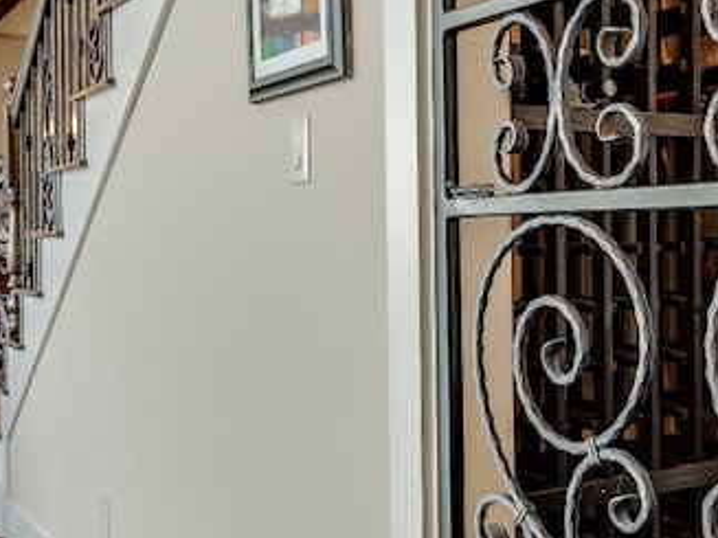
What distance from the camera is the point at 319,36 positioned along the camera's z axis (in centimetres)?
162

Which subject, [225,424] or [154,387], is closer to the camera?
[225,424]

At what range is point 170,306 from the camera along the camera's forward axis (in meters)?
2.28

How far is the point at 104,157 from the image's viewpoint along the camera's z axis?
262 centimetres

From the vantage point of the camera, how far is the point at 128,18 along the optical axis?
8.08ft

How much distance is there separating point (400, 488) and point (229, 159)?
2.75 ft

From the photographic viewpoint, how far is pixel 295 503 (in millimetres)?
1779

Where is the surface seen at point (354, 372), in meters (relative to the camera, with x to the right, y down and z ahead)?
(-0.01, 0.16, 1.58)

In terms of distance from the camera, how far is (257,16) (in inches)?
72.1

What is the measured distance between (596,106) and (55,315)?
2.19m

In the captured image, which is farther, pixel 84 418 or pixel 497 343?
pixel 84 418

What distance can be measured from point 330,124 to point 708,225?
0.76 meters

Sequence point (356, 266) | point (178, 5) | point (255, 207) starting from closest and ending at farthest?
point (356, 266)
point (255, 207)
point (178, 5)

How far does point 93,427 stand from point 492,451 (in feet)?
6.03

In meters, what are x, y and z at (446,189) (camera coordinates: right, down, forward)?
(0.11, -0.10, 1.27)

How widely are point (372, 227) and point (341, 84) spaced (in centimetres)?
24

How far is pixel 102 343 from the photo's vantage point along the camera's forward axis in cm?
276

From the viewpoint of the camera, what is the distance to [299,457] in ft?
5.77

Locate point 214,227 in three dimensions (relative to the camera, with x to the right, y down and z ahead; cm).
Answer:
(-29, -8, 205)

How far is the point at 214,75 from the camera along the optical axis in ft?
6.72

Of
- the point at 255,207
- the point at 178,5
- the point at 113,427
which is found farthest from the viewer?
the point at 113,427

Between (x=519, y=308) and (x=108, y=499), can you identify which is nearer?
(x=519, y=308)

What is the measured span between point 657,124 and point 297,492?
0.86 metres
